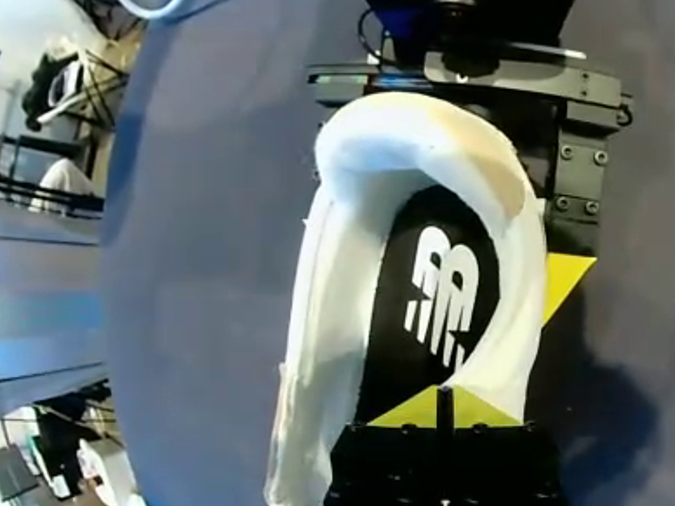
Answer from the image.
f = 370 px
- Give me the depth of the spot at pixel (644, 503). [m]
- About 0.119 m from the camera.
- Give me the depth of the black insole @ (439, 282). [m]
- About 0.144 m from the camera.
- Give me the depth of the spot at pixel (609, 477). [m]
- About 0.132 m from the camera.
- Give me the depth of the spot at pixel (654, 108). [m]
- About 0.130 m from the camera.
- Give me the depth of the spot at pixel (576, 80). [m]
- About 0.099 m from the camera.
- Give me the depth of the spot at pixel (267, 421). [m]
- About 0.232 m from the camera.
